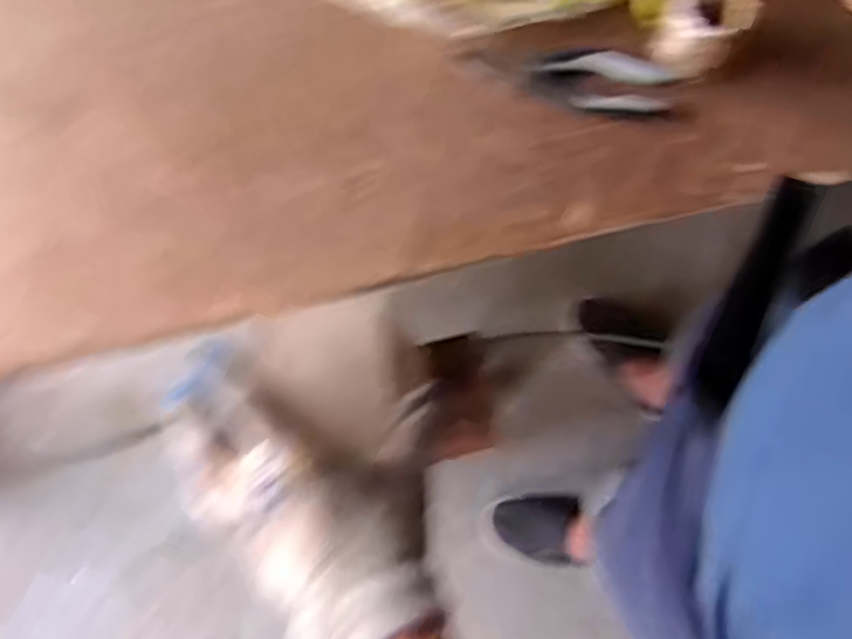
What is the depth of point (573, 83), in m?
0.701
